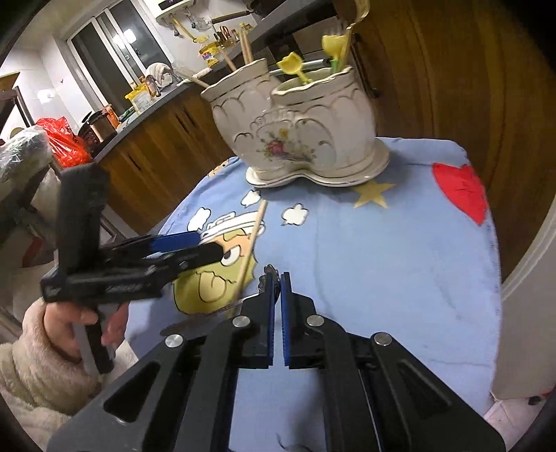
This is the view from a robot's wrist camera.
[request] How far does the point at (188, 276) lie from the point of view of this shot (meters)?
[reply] I'd say 0.237 m.
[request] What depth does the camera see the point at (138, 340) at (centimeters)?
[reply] Somewhere near 20.1 cm.
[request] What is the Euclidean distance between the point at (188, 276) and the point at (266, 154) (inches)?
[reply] It comes to 6.6 in.
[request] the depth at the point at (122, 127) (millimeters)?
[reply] 1290 mm or so.
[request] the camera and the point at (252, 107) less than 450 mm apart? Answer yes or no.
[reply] yes
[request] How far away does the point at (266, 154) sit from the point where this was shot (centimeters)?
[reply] 22.3 cm or so.
